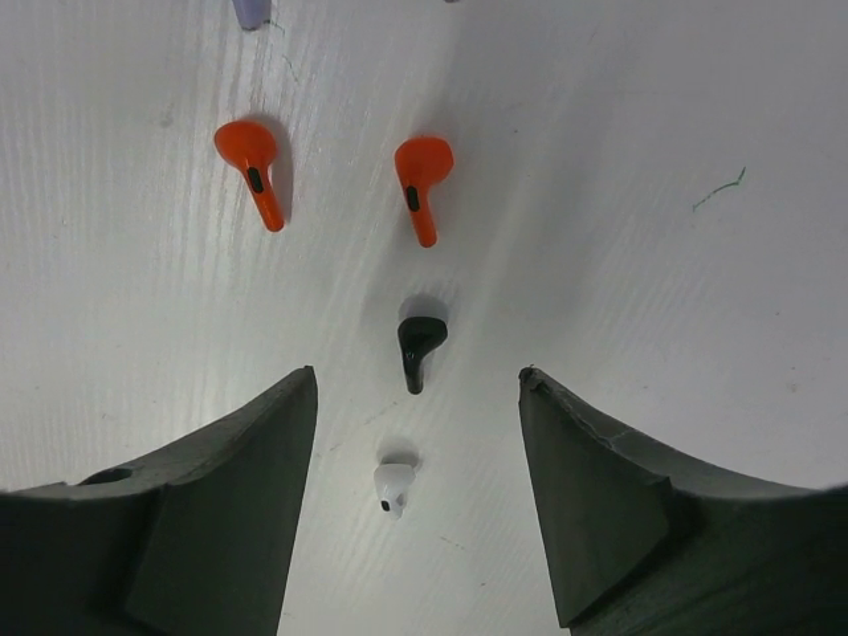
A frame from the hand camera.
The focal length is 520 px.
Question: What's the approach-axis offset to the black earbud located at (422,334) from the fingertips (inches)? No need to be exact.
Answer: 1 in

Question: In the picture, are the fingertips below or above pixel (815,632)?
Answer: above

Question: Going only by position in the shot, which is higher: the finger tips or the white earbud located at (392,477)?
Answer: the finger tips

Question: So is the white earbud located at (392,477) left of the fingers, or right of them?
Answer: left

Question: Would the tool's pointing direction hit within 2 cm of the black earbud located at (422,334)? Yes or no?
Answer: yes

